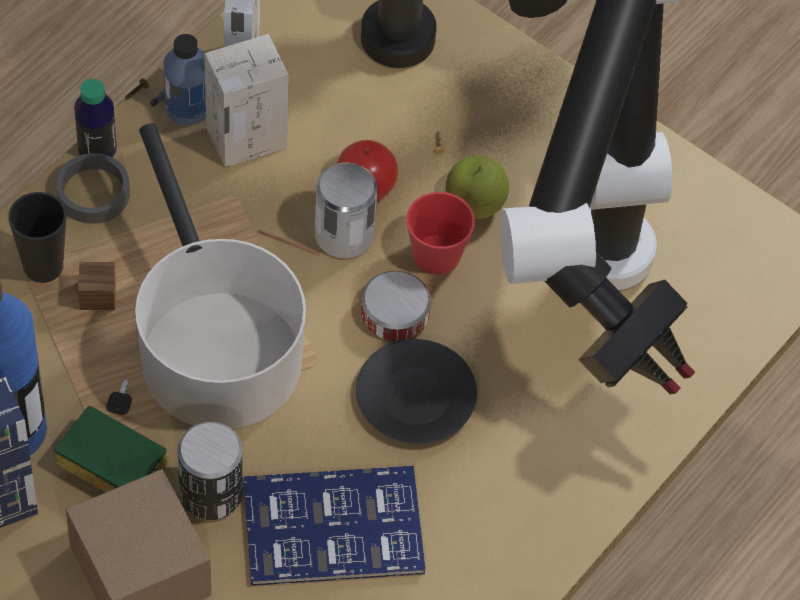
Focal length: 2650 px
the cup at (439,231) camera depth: 3.32 meters
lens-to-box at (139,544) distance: 2.98 meters
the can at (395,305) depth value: 3.23 meters
